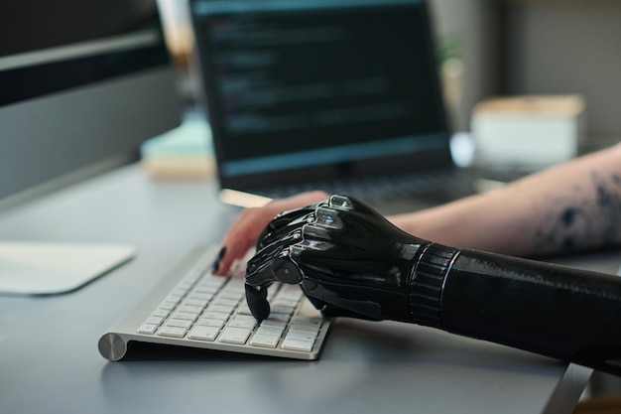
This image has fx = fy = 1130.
Depth of the silver keyboard at (217, 317) from the viewer? Answer: 0.706 m
